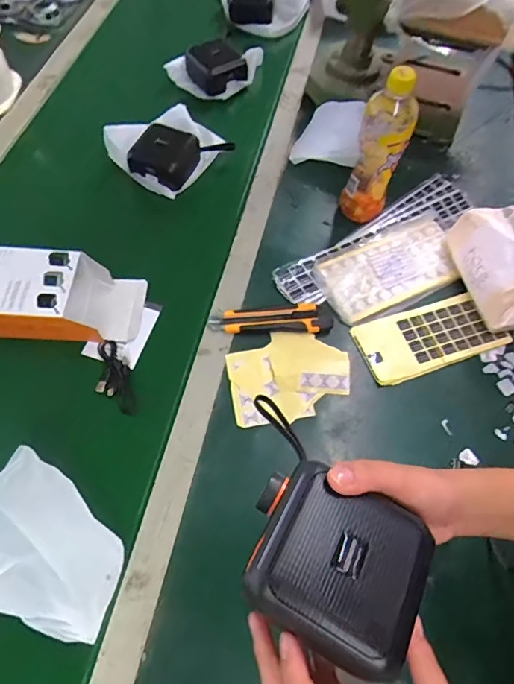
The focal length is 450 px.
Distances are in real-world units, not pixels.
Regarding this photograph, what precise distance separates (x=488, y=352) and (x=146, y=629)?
1.687 feet

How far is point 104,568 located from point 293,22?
0.996 meters

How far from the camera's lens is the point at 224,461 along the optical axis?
1.701 feet

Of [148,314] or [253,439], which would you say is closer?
[253,439]

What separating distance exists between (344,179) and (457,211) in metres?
0.186

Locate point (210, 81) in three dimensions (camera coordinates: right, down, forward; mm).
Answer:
(-83, -463, 794)

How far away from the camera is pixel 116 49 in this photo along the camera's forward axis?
1160 mm

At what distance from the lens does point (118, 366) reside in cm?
55.7

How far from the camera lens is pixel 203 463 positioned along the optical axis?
0.519 m

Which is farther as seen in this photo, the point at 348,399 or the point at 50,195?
the point at 50,195

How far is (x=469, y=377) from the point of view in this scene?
22.66 inches

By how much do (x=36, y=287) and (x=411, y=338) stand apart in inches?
18.77

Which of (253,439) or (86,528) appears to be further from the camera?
(253,439)

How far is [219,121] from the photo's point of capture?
858 millimetres

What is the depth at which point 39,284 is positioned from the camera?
54.3 cm

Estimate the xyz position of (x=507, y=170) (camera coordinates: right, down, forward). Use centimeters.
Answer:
(44.7, -30.6, 79.6)

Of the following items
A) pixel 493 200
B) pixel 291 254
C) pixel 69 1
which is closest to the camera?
pixel 291 254

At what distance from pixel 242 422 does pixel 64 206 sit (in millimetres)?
574

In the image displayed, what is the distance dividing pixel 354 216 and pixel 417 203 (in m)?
0.112

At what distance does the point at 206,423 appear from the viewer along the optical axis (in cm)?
54.0

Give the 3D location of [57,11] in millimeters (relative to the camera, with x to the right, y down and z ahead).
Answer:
(-392, -652, 882)

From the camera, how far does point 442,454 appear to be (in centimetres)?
53.6

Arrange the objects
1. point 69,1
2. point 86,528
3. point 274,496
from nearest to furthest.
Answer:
point 274,496
point 86,528
point 69,1
